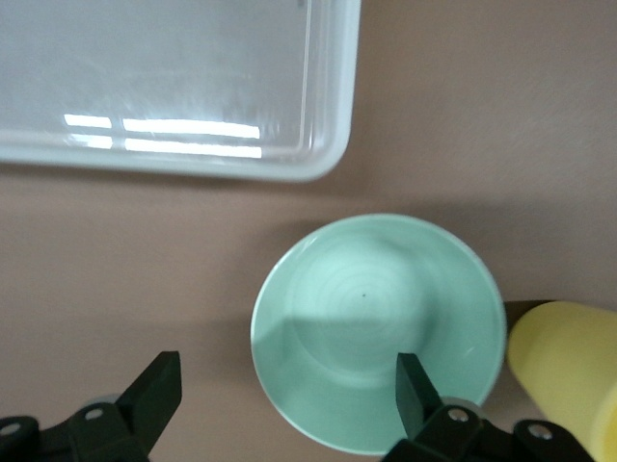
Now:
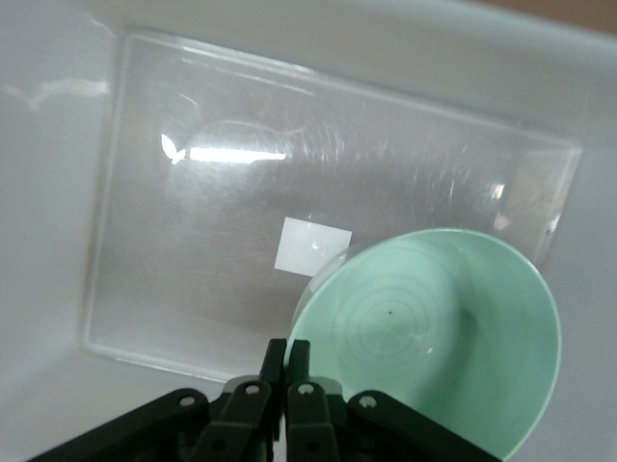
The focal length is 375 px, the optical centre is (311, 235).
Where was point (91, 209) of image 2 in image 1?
out of view
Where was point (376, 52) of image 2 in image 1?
out of view
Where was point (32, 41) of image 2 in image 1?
out of view
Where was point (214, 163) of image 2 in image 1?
out of view
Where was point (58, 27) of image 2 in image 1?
out of view
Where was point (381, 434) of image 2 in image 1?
on the gripper
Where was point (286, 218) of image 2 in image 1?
out of view
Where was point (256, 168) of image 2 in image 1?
out of view
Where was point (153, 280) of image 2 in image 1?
out of view
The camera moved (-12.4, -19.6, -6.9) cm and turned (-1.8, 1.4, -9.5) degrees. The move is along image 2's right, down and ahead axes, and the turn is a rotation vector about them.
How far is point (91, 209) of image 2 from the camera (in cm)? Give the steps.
Same point in image 1: out of view, so can't triangulate
Estimated depth ≈ 23.5 cm
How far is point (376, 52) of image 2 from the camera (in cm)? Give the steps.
Same point in image 1: out of view, so can't triangulate
Estimated depth ≈ 17.7 cm
